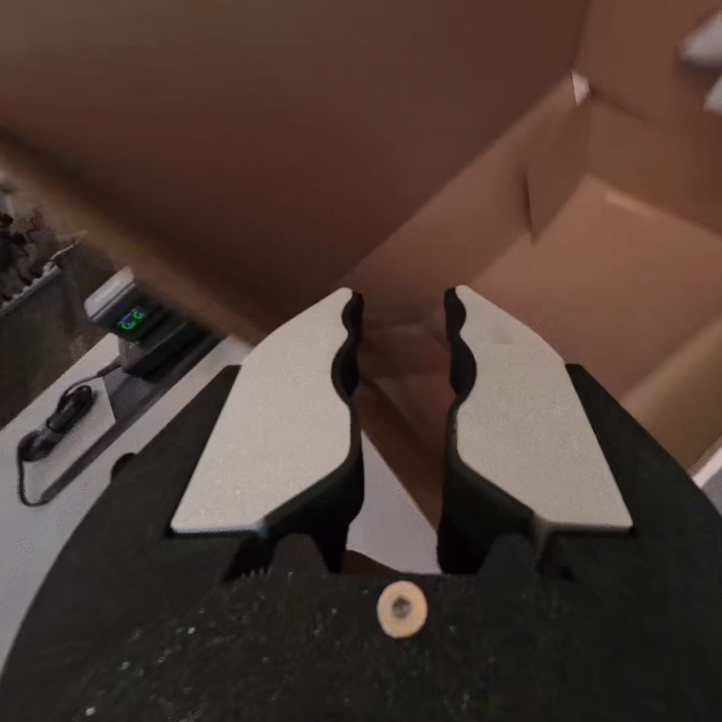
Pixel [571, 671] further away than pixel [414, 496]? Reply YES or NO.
NO
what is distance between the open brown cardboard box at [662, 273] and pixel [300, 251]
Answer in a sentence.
The actual distance between the open brown cardboard box at [662, 273] and pixel [300, 251] is close to 292 mm.
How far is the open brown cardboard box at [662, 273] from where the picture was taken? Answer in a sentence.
The distance from the camera to the open brown cardboard box at [662, 273] comes out to 309 mm.
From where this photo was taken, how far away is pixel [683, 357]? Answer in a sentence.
Seen from the camera, pixel [683, 357] lies at a depth of 283 mm.
